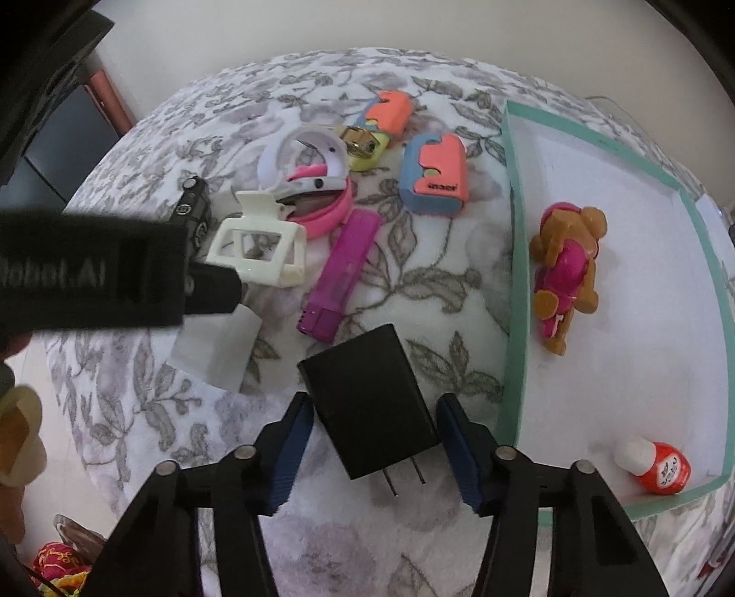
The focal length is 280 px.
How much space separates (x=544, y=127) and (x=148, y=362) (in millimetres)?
376

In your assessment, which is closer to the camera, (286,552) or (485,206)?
(286,552)

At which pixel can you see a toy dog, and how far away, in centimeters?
[567, 271], 10.0 centimeters

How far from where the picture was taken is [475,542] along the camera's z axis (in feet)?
0.322

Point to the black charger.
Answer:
(372,404)

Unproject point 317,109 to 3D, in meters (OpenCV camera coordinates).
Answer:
(-0.057, -0.225, 0.230)

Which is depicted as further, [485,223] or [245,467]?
[485,223]

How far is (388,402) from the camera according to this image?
0.102 metres

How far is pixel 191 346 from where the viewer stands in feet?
0.399

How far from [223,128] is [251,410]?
32.8 centimetres

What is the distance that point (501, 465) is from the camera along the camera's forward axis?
0.227 ft

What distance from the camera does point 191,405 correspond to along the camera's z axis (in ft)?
0.444

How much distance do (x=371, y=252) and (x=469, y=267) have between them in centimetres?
5.6

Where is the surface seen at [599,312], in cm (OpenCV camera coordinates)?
(13.4, -0.6, 12.7)

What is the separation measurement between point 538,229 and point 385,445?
0.506ft

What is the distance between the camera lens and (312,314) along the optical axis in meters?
0.136

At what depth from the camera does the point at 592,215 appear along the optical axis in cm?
10.4

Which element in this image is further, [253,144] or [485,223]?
[253,144]

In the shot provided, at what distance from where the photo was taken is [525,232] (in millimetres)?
117
